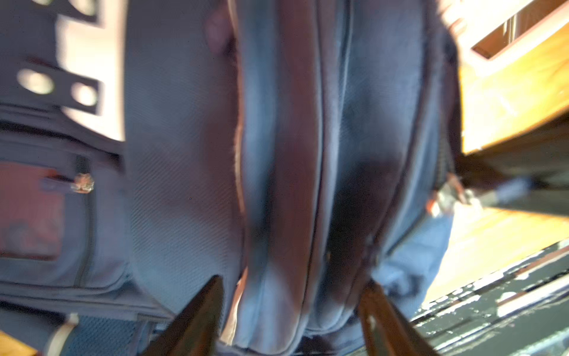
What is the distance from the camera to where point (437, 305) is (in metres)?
0.251

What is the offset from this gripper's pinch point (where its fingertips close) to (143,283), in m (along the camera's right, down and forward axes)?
(-0.113, 0.031, 0.063)

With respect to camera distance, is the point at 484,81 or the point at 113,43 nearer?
the point at 113,43

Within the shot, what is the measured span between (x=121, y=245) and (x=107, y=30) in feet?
0.505

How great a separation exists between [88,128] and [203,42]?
107mm

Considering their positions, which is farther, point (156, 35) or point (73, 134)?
point (73, 134)

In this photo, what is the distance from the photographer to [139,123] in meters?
0.133

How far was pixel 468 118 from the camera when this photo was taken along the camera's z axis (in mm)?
219

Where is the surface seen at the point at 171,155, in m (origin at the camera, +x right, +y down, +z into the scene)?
(-0.080, -0.010, 0.136)

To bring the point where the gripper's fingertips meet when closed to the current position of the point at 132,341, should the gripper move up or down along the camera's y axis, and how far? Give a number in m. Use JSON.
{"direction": "down", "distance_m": 0.099}

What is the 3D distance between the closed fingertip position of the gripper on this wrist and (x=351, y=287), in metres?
0.039

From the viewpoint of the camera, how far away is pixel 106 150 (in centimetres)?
15.3

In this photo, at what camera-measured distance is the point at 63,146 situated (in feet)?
0.493

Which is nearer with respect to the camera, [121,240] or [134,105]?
[134,105]

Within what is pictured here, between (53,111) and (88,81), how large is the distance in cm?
3.4

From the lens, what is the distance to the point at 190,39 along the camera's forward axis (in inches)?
4.93

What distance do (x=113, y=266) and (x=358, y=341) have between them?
8.50 inches

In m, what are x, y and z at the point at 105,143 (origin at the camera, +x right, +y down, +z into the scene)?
(-0.139, -0.020, 0.151)

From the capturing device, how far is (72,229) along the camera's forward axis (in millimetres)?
168

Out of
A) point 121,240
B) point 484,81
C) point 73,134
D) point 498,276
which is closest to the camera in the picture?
point 73,134

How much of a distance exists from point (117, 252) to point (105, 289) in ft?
0.111

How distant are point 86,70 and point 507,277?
468mm

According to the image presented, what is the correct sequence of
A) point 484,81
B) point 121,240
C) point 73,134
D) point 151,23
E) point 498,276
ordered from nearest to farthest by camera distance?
point 151,23 < point 73,134 < point 121,240 < point 484,81 < point 498,276

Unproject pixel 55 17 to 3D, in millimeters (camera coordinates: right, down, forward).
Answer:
(-155, -96, 133)

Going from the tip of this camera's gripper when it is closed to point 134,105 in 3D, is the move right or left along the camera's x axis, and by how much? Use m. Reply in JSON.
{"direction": "left", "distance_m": 0.100}

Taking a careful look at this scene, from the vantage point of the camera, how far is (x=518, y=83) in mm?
215

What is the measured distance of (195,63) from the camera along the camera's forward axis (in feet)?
0.415
